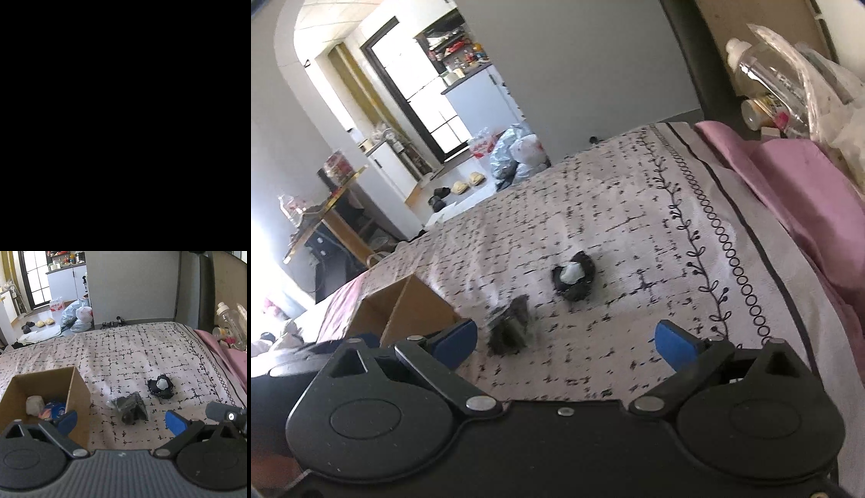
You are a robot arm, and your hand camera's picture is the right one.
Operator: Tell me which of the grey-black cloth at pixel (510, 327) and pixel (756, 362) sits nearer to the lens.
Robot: Going with pixel (756, 362).
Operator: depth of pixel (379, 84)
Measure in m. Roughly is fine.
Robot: Estimated at 2.34m.
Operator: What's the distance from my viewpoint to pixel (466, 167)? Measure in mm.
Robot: 2542mm, roughly.
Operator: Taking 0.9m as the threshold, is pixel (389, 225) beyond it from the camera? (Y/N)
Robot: Y
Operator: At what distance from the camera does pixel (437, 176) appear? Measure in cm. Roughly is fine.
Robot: About 293cm from the camera.
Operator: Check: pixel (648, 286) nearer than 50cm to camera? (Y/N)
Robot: Y
